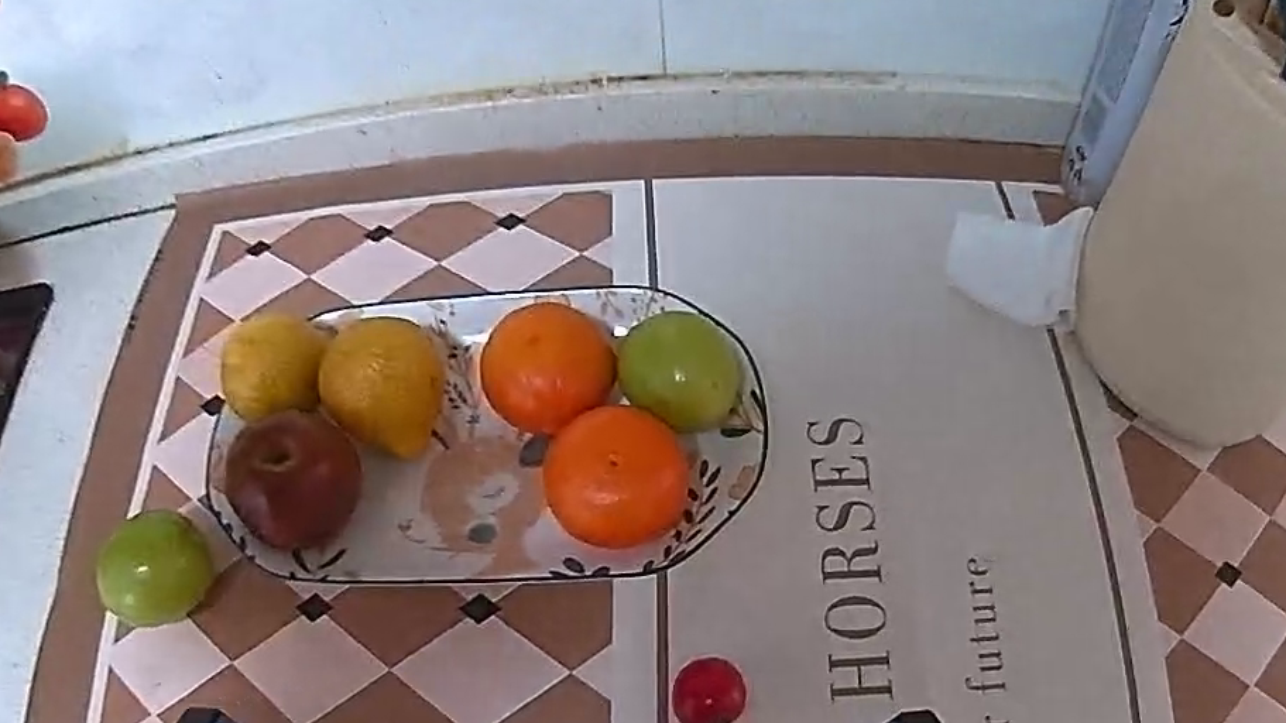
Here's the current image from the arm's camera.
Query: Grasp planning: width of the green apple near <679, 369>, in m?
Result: 0.059
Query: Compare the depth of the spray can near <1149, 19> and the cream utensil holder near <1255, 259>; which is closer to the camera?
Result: cream utensil holder
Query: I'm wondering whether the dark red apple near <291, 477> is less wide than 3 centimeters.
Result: no
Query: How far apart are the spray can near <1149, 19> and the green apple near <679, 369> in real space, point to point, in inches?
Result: 12.7
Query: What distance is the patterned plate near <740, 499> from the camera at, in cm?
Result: 37.6
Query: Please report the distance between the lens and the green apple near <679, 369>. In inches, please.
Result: 15.0
